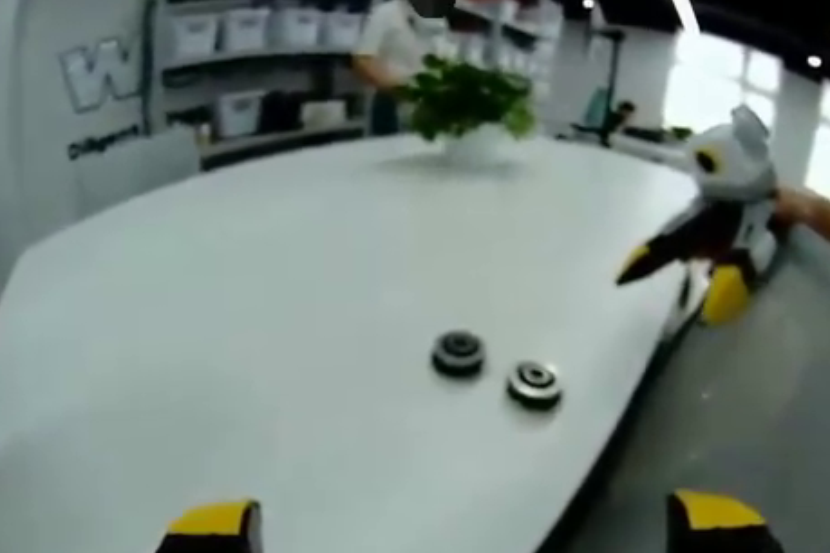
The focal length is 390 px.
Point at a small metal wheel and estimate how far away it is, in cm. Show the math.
Position in the image: (534, 385)
Edges: (508, 377), (561, 395)
Apparent size = sqrt((561 - 508)^2 + (395 - 377)^2) = 56 px
Real size: about 4.2 cm
Depth = focal length * real size / apparent size = 390 * 4.2 / 56 = 29.2 cm
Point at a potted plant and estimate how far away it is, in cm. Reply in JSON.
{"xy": [469, 105], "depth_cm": 80.5}
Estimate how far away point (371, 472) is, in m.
0.224
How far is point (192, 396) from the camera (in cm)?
25.2
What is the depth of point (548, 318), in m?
0.382
